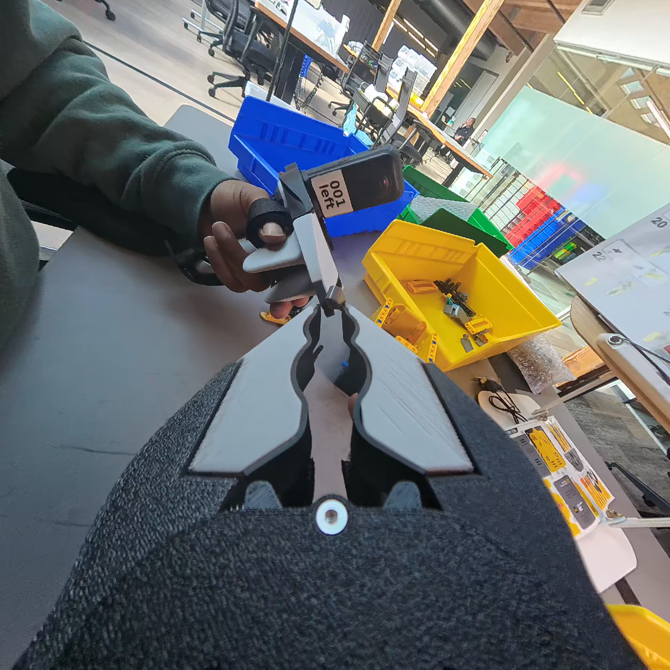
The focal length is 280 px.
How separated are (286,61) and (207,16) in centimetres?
273.5

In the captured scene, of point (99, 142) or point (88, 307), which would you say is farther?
point (99, 142)

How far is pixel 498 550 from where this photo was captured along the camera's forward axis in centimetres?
4.7

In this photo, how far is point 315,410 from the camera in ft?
0.863

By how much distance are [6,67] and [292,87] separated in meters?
2.835

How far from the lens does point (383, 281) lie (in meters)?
0.399

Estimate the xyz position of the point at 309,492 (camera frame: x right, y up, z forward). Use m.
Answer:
(-0.020, -0.120, 0.214)

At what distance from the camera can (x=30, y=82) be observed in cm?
22.5

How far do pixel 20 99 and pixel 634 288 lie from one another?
0.592m

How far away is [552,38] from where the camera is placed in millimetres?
4575

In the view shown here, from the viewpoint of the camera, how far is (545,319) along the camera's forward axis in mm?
491

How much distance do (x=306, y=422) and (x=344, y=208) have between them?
24.4 centimetres

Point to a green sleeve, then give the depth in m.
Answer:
(109, 145), 0.244 m

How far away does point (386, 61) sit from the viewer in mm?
3579

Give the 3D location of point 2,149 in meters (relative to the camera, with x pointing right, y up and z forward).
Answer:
(-0.284, 0.158, 0.240)

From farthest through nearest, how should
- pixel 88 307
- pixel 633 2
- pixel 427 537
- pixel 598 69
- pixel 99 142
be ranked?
pixel 598 69, pixel 633 2, pixel 99 142, pixel 88 307, pixel 427 537

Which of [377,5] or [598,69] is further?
[377,5]

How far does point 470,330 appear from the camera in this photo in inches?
19.57
